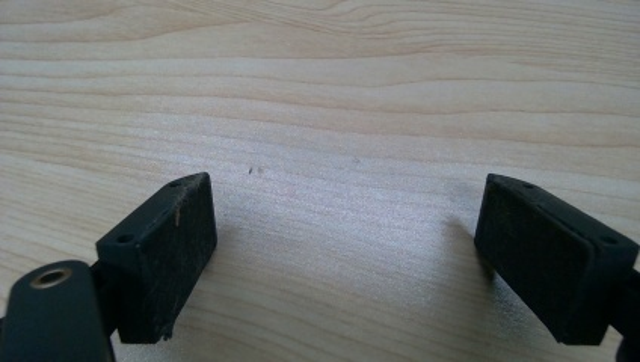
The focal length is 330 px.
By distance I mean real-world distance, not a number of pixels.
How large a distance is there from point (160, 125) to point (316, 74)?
0.204 ft

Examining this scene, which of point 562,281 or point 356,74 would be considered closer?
point 562,281

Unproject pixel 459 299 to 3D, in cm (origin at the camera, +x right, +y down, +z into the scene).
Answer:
(4.0, 3.4, 9.3)

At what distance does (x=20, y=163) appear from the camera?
4.43 inches

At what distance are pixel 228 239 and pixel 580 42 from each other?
0.167m

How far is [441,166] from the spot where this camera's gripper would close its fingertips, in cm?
3.5

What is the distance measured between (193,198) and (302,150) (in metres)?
0.047

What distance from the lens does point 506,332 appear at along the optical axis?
0.089 m

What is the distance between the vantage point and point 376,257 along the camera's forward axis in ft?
0.323

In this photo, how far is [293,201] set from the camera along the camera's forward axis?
0.107 metres

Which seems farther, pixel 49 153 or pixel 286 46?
pixel 286 46

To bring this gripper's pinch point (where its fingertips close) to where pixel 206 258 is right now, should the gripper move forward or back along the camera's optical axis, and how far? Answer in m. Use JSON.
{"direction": "back", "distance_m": 0.020}

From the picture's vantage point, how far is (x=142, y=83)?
0.129 m

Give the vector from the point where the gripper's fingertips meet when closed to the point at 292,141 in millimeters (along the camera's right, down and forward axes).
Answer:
(-19, -21, 5)

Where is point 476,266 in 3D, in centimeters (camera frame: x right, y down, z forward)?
(4.7, 2.6, 9.7)

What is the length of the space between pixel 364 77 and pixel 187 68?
7.2 centimetres

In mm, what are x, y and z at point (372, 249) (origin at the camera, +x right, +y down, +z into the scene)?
(16, 21, 99)

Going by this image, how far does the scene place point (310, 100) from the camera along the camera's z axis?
0.413 feet

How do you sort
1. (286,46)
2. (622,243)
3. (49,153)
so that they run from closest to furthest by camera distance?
1. (622,243)
2. (49,153)
3. (286,46)

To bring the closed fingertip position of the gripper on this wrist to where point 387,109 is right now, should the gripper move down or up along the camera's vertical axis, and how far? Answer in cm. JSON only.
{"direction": "up", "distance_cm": 3.4}

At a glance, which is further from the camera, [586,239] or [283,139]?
[283,139]

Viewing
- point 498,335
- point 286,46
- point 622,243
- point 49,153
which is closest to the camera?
point 622,243

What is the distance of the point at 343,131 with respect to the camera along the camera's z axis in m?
0.119

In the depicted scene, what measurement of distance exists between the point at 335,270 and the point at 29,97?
0.134 meters

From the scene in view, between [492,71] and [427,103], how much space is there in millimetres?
34

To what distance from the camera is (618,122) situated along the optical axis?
12.2 centimetres

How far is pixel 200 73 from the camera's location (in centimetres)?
13.2
